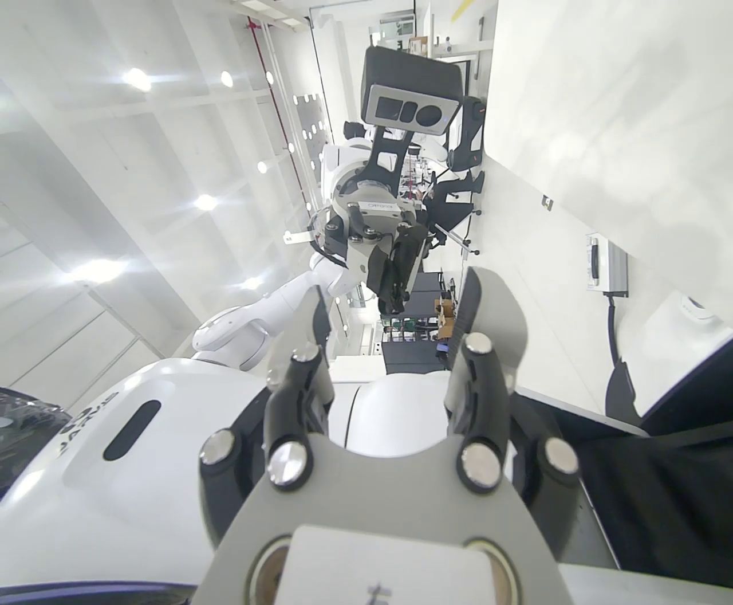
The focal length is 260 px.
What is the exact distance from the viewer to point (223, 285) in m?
5.31

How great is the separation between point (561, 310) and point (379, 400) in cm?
147.3

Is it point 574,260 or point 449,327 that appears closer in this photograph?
point 574,260

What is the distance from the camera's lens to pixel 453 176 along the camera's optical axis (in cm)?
342.4

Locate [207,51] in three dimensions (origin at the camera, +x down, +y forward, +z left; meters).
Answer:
(-4.473, 4.932, 3.511)

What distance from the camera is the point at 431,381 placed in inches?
13.65

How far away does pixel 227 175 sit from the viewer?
5355 millimetres

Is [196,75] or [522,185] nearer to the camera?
[522,185]

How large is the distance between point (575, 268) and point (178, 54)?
6854mm

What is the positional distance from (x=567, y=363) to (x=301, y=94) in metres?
8.04

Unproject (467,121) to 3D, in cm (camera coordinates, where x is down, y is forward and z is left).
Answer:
(-164.0, 258.1, -79.4)

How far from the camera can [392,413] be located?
12.20 inches

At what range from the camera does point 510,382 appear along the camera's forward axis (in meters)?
0.08

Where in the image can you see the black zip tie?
[395,273]

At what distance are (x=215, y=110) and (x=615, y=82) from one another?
6928mm

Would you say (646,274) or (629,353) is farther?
(646,274)

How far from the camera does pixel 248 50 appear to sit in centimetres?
583.1

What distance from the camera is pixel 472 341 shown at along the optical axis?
0.08 m
